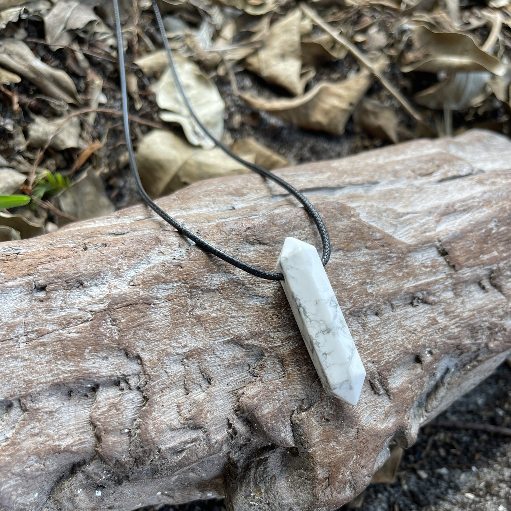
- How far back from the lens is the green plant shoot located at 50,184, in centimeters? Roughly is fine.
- Estimated at 21 cm.
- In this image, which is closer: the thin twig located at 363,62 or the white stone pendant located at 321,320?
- The white stone pendant is closer.
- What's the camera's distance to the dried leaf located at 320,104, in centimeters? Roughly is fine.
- It's about 23 cm away.
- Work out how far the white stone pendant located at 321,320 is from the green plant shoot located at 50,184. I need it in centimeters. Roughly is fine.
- Just about 10 cm.
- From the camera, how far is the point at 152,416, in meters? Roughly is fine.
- It's 0.16 m away.
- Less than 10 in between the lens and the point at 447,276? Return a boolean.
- true
